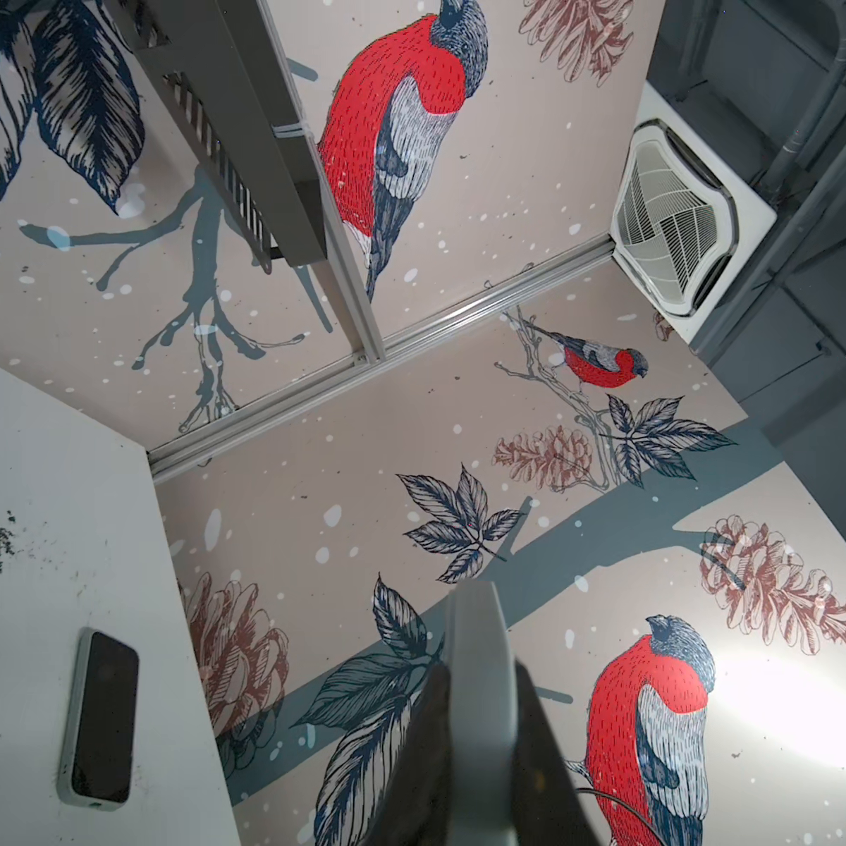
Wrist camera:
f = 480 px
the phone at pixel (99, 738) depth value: 448 millimetres
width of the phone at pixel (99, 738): 64 millimetres
